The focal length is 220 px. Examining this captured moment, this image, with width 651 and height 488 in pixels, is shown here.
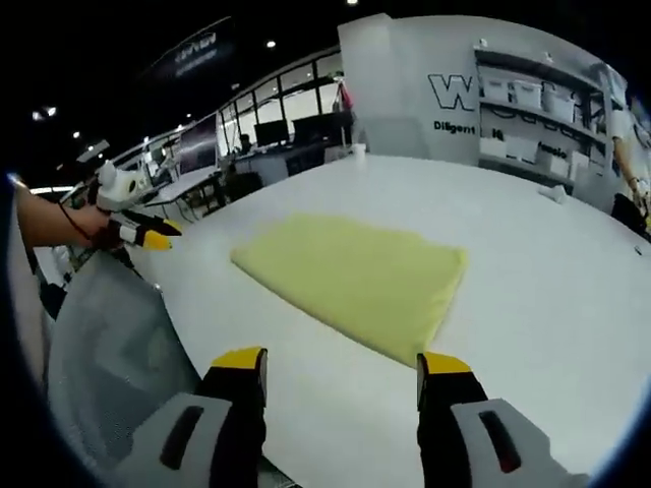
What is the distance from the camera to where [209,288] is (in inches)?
12.45

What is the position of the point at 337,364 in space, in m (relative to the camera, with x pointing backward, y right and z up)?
(-0.193, 0.000, -0.109)

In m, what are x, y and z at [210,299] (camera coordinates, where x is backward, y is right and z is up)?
(-0.293, -0.202, -0.071)

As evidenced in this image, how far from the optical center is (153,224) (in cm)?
26.9

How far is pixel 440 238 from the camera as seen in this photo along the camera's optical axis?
1.157ft

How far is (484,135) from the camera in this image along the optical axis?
1.743 metres

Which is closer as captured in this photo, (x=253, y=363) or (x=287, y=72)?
(x=253, y=363)

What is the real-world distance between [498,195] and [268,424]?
0.754 meters

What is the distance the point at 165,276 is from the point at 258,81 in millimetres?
5191

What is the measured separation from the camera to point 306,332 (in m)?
0.230

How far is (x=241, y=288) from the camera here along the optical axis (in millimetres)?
309

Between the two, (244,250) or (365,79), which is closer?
(244,250)

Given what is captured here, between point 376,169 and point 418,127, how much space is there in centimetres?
77.8

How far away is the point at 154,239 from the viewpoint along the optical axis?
256mm

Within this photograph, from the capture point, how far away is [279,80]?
3319 millimetres

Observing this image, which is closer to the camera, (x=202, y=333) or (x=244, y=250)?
(x=202, y=333)

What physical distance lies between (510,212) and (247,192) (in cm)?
276.9

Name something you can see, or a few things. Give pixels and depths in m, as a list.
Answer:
- folded yellow garment (356,280): 0.291 m
